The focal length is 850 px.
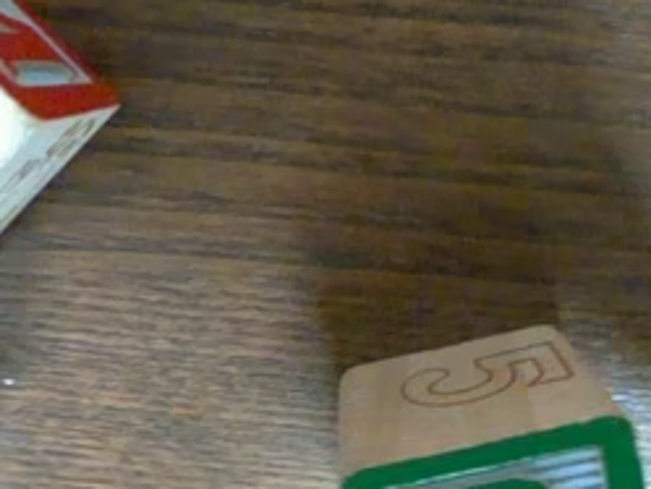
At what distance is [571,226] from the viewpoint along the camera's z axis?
11.1 cm

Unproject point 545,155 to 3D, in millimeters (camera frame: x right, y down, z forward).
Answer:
(29, -11, 109)

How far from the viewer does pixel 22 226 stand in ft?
0.37

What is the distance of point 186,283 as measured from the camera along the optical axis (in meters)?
0.11

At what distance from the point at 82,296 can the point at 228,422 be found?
0.03 meters

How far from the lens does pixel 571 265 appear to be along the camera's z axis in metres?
0.11

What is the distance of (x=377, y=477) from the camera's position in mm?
86

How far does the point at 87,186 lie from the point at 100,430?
0.112ft

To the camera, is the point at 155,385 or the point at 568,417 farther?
the point at 155,385

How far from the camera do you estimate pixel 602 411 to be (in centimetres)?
8.6

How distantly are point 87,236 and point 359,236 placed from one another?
0.04 m

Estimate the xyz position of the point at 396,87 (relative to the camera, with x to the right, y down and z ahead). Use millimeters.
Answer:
(9, -20, 108)

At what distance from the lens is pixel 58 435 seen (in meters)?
0.12

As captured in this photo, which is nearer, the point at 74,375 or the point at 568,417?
the point at 568,417

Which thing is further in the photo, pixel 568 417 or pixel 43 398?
pixel 43 398

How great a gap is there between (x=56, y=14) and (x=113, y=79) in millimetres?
11

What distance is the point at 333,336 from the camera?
11.5 cm

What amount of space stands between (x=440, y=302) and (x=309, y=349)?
0.02m

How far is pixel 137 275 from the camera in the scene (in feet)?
0.38

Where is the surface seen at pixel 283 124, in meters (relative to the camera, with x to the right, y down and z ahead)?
(-0.005, -0.015, 0.109)

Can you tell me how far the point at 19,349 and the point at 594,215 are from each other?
7.9cm
